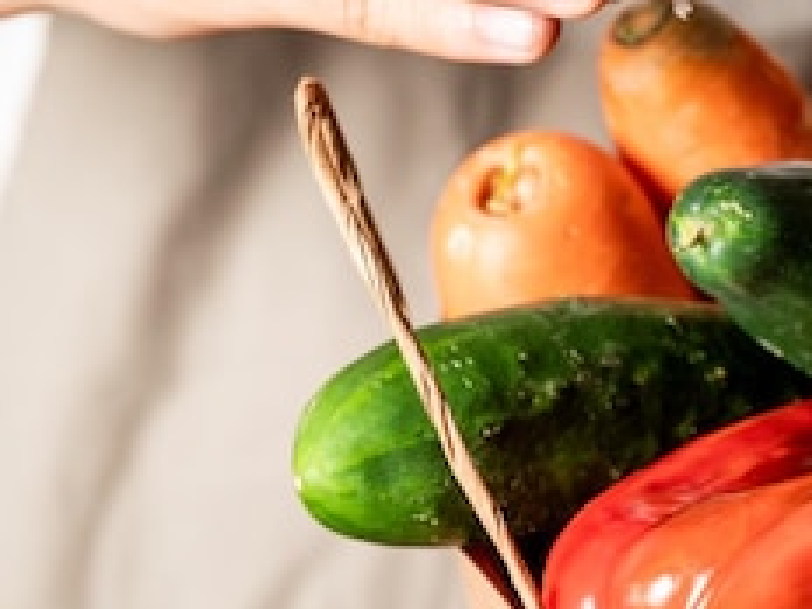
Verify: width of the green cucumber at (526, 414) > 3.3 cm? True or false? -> True.
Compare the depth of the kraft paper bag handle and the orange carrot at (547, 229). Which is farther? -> orange carrot
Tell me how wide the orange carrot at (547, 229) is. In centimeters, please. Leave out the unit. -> 4.9
